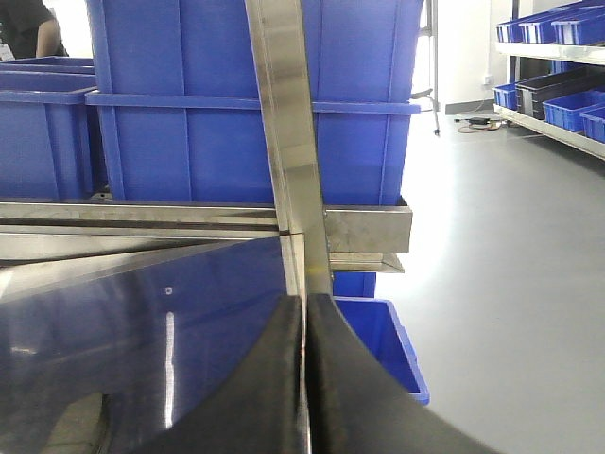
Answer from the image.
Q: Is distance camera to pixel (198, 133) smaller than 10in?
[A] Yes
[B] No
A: B
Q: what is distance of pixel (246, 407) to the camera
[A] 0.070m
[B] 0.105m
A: A
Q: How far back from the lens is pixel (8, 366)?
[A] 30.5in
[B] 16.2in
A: B
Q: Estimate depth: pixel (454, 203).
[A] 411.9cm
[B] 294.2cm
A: B
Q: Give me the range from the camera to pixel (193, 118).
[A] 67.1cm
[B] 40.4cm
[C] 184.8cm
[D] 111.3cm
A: A
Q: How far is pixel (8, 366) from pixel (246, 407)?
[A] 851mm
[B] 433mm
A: B
